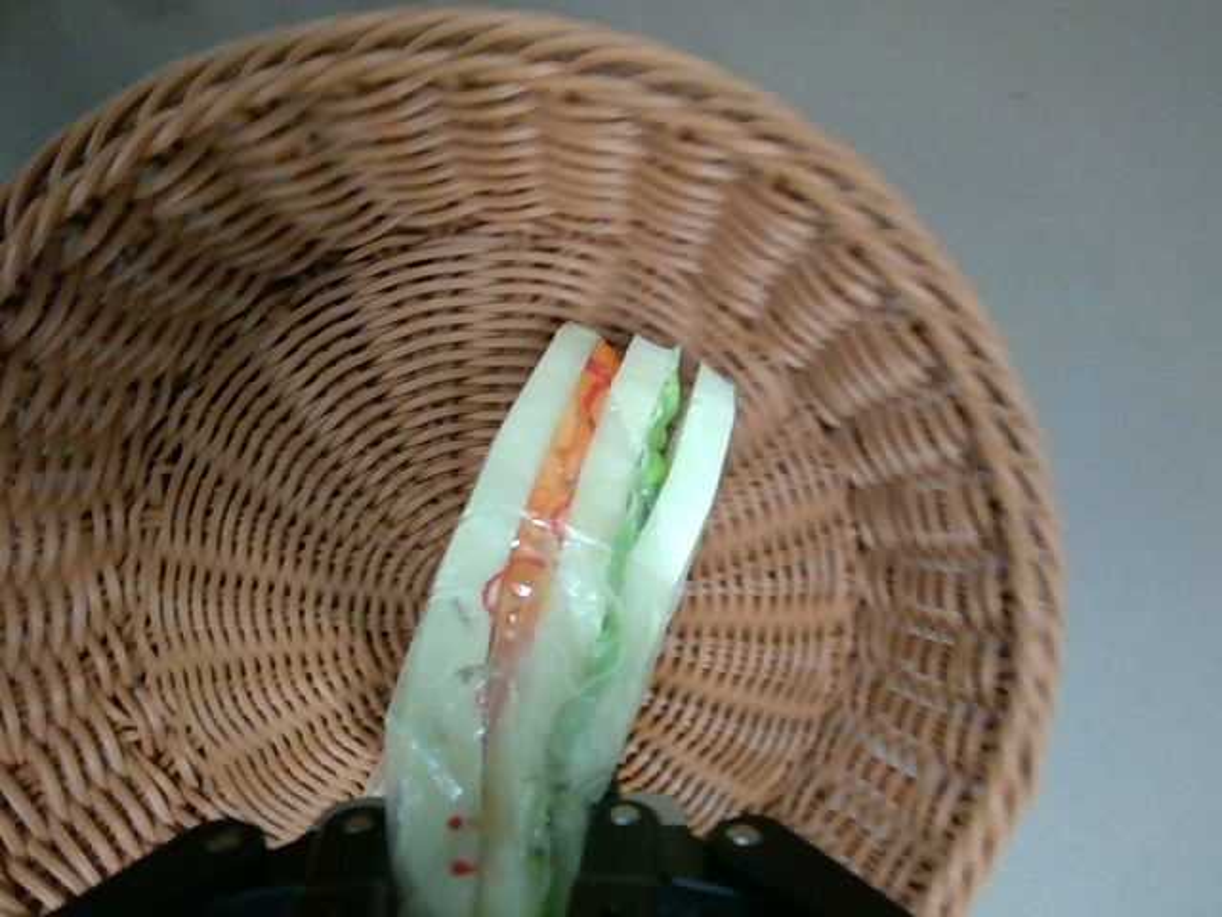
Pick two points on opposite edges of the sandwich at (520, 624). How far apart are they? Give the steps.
True span ≈ 4.9 cm
Endpoints: (431, 592), (652, 672)
Apparent span = √((652 − 431)² + (672 − 592)²) = 235 px
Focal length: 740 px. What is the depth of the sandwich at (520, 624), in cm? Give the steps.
Distance = focal length × true span ÷ apparent span = 740 × 4.9 ÷ 235 = 15.4 cm
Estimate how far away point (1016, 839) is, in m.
0.256
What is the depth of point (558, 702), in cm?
14.3
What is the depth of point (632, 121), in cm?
17.3
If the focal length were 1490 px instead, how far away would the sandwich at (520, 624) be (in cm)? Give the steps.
Distance = focal length × true span ÷ apparent span = 1490 × 4.9 ÷ 235 = 31.1 cm
